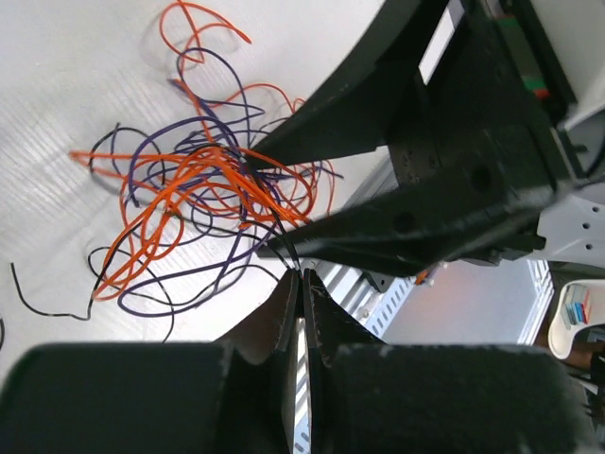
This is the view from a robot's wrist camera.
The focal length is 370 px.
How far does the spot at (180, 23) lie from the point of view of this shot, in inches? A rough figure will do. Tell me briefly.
Along the camera's viewing axis, the spot at (180, 23) is 11 inches out.
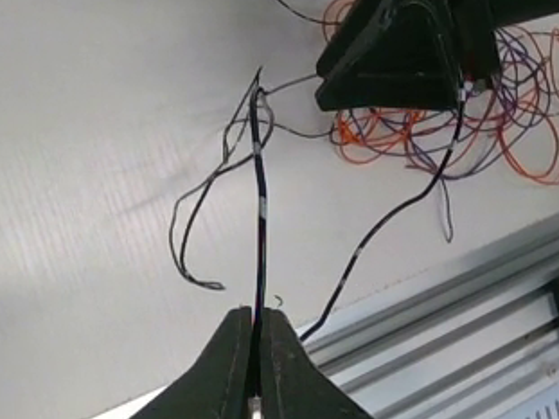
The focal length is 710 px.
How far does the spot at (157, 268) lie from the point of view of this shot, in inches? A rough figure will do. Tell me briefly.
Along the camera's viewing axis, the spot at (157, 268) is 17 inches out.
